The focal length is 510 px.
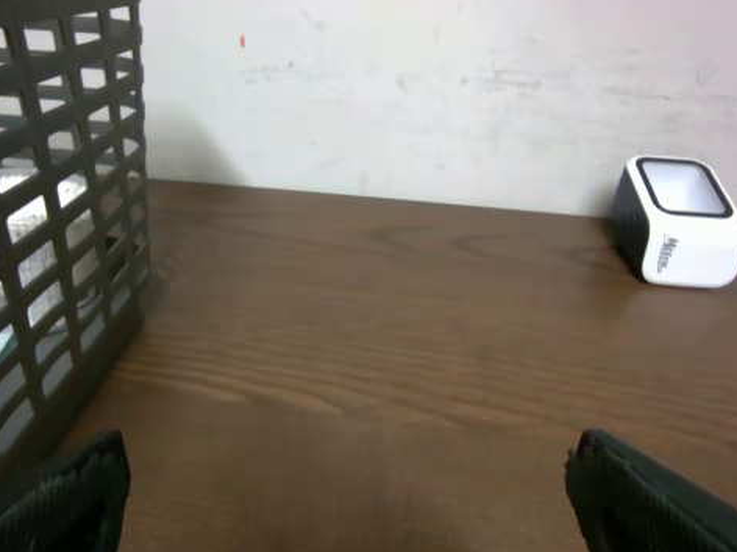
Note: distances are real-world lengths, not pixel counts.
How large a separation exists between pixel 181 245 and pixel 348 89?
24.9 centimetres

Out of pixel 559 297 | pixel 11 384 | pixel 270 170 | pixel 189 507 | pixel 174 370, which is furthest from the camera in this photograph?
pixel 270 170

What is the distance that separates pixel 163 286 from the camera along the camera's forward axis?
433 millimetres

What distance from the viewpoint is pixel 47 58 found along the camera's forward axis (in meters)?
0.21

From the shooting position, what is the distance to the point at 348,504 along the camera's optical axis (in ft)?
0.88

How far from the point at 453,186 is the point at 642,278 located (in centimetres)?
22.4

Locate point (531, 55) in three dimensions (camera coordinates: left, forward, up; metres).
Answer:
(-0.166, 0.523, 0.226)

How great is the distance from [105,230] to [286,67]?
341 mm

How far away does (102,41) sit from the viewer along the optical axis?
0.833 ft

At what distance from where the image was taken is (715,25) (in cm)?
49.7

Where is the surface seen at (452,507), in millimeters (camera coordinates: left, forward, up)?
(-44, 272, -124)

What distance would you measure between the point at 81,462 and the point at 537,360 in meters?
0.35

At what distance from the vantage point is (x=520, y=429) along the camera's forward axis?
32.2cm

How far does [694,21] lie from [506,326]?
1.184ft

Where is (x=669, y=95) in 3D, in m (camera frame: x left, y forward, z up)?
(-0.309, 0.531, 0.186)

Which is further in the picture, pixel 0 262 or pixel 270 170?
pixel 270 170

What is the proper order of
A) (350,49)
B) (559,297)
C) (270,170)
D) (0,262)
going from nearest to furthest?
(0,262), (559,297), (350,49), (270,170)

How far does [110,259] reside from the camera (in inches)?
12.00

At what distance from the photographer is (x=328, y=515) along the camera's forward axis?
0.26 m

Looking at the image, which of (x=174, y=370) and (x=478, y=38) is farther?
(x=478, y=38)

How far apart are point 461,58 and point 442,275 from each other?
0.773ft

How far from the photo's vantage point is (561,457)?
12.03 inches

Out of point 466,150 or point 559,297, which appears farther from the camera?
point 466,150
